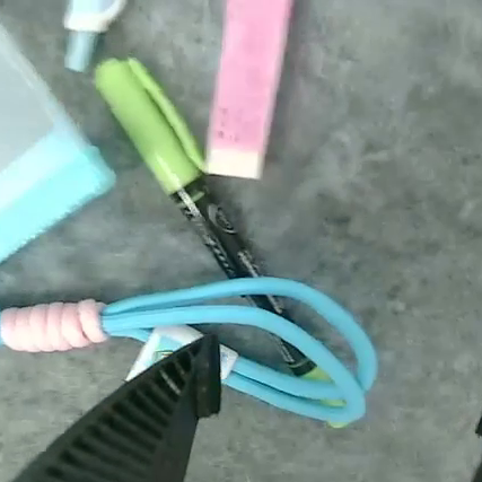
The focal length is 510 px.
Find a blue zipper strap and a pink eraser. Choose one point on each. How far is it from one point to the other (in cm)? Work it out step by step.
Blue zipper strap: pixel (247, 315), depth ≈ 14.9 cm
Pink eraser: pixel (247, 85), depth ≈ 13.8 cm
Difference in the image plane ≈ 6.3 cm
Depth difference = 14.9 - 13.8 = 1.1 cm
Straight-line distance = √(difference in the image plane² + depth difference²) = √(6.3² + 1.1²) = 6.4 cm
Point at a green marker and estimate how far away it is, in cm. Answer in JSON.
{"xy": [167, 148], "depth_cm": 14.5}
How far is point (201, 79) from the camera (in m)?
0.150
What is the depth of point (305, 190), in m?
0.159
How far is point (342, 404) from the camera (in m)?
0.170
